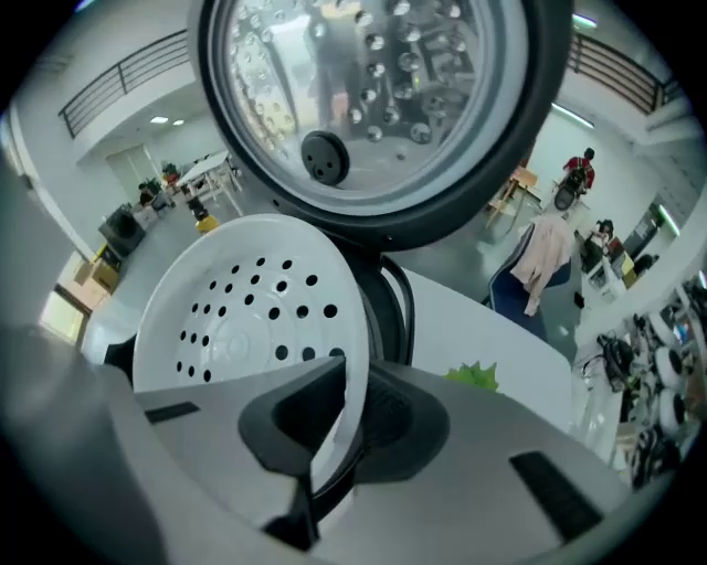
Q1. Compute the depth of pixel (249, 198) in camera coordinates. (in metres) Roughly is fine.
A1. 2.2

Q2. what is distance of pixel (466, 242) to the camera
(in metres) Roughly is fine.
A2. 1.6

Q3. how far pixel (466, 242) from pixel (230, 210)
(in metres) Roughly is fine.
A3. 3.2

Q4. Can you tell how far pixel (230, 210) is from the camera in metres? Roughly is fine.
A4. 2.1

